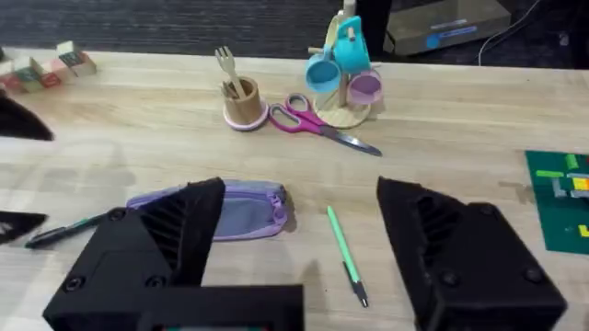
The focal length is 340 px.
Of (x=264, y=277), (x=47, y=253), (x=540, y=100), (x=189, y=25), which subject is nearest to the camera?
(x=264, y=277)

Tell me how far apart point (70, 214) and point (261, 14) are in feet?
5.899

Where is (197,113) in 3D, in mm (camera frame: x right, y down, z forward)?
(-183, -86, 612)

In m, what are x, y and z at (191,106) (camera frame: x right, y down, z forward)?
(-0.196, -0.101, 0.621)

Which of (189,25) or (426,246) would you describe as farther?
(189,25)

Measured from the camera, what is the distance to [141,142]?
1.931 feet

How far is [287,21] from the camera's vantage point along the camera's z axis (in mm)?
1991

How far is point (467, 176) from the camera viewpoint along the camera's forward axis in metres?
0.525

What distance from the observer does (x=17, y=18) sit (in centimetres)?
213.6

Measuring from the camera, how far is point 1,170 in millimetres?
576

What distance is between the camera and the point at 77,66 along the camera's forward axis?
0.649 metres

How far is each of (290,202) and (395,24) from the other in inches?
61.50

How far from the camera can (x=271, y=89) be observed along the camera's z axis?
0.628 meters

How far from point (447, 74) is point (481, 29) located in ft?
4.699

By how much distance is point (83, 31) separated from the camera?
2.048 metres

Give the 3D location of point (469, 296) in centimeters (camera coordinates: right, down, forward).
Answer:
(5.2, 4.1, 10.2)

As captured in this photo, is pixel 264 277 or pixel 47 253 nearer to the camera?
pixel 264 277

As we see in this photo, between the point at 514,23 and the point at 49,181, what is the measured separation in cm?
216.3

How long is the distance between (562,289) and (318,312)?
0.322 m

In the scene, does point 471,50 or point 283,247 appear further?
point 471,50

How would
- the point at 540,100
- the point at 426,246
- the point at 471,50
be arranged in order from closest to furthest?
1. the point at 426,246
2. the point at 540,100
3. the point at 471,50

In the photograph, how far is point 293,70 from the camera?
0.649m

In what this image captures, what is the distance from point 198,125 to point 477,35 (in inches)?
68.25
